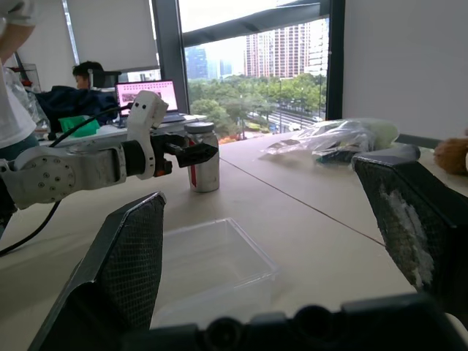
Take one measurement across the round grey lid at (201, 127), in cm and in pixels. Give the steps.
Physical size: about 4.7 cm
Edges: (184, 127), (213, 127)
Size in the image = 213 - 184 = 29 px
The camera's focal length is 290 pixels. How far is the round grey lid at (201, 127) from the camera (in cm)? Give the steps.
Distance from the camera = focal length * physical size / size in the image = 290 * 4.7 / 29 = 47.0 cm
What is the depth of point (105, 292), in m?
0.061
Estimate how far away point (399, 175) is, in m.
0.073
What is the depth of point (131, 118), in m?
0.379
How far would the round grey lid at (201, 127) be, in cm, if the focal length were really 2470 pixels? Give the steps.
Distance from the camera = focal length * physical size / size in the image = 2470 * 4.7 / 29 = 400.3 cm
